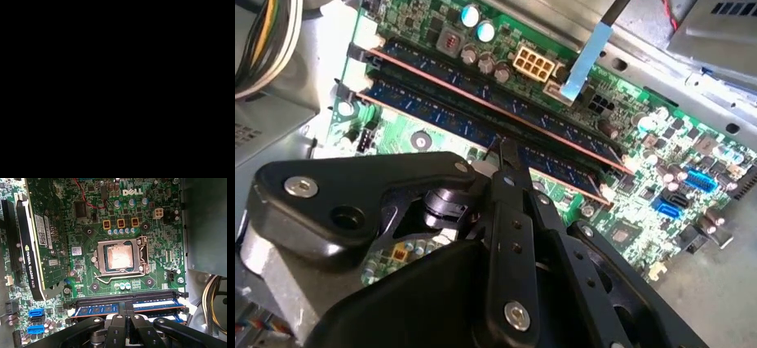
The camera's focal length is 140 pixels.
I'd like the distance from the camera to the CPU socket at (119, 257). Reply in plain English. Looking through the camera, the CPU socket at (119, 257) is about 18.5 centimetres away.
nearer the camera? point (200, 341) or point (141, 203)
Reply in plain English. Weighing point (200, 341) against point (141, 203) for camera distance, the nearer is point (200, 341).
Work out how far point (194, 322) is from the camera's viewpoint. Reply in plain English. Point (194, 322) sits 20.9 centimetres from the camera.
